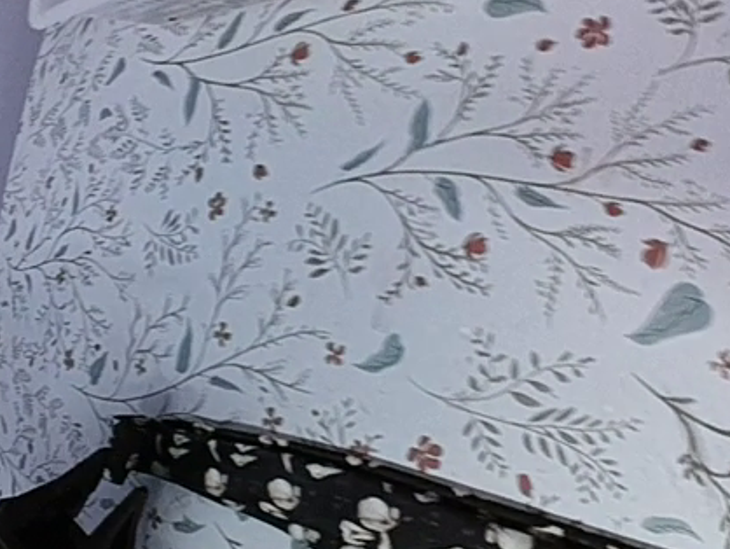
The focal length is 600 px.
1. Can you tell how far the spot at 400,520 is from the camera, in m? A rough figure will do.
approx. 0.24 m
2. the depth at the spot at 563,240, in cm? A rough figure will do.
approx. 23 cm
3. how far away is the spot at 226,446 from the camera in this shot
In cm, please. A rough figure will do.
approx. 31 cm
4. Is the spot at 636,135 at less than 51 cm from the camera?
yes
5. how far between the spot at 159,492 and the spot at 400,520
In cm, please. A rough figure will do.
approx. 19 cm
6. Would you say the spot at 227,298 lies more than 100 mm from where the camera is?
yes
